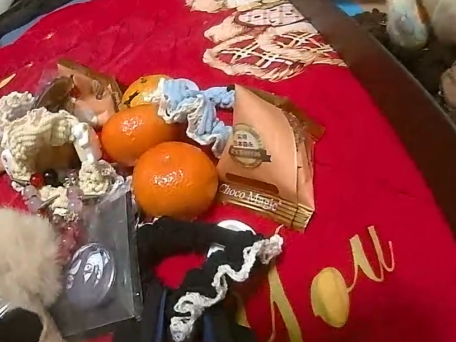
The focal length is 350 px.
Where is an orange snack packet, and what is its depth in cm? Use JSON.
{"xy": [263, 166], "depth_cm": 13.2}
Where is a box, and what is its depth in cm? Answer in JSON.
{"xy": [437, 156], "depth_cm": 10.4}
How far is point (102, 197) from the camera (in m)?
0.168
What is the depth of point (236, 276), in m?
0.111
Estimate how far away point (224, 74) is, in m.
0.216
